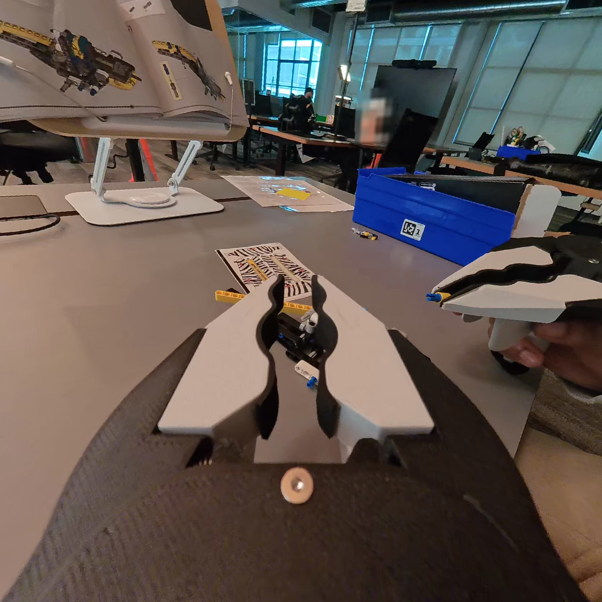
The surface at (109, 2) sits 301 millimeters from the camera.
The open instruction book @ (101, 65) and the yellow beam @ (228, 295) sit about 301 millimeters from each other.
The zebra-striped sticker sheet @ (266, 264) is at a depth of 377 millimeters.
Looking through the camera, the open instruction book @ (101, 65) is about 302 millimeters away.
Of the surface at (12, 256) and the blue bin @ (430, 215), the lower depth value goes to the surface at (12, 256).
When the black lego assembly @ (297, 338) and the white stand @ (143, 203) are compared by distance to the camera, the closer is the black lego assembly.
